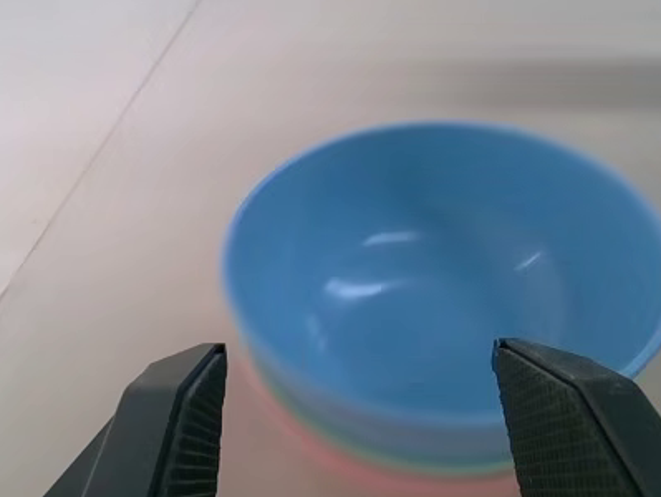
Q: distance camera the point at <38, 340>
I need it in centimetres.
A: around 30.6 cm
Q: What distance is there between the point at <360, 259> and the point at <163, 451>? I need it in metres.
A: around 0.221 m
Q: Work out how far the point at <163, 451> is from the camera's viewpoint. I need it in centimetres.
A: around 6.7 cm
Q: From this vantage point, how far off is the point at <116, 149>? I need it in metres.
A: around 0.431 m
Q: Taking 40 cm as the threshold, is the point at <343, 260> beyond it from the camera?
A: no
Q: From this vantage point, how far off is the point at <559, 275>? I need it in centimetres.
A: around 25.7 cm
